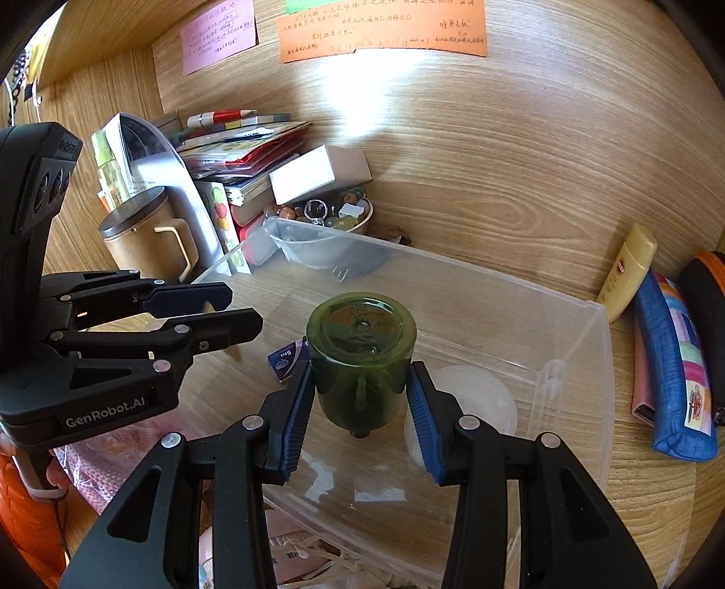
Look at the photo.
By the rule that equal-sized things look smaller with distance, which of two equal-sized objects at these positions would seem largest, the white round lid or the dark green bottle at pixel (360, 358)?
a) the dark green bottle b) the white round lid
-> a
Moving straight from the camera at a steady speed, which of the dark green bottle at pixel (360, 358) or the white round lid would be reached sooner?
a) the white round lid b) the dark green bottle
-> b
